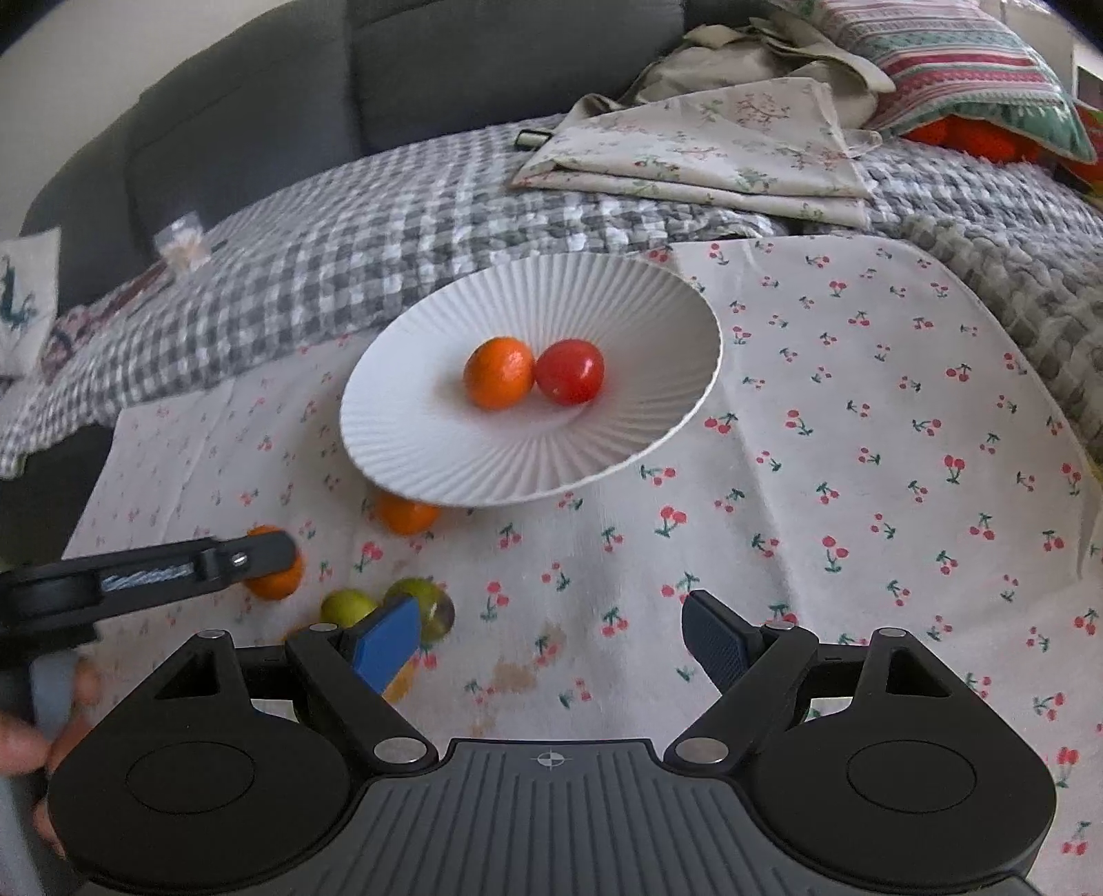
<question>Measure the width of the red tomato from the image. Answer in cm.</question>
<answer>Approximately 3.8 cm.</answer>
